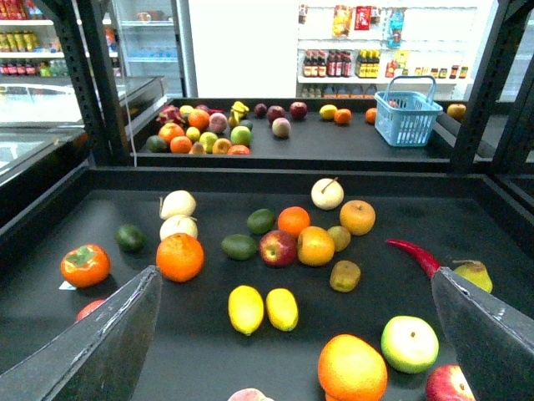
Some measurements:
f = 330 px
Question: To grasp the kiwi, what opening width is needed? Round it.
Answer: 6 centimeters

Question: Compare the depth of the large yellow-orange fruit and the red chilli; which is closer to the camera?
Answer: Looks like the large yellow-orange fruit.

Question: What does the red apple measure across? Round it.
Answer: Best guess: 8 centimeters.

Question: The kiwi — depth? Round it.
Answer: Looks like 65 centimeters.

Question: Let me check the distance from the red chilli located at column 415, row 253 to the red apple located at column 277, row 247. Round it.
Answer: Roughly 31 centimeters.

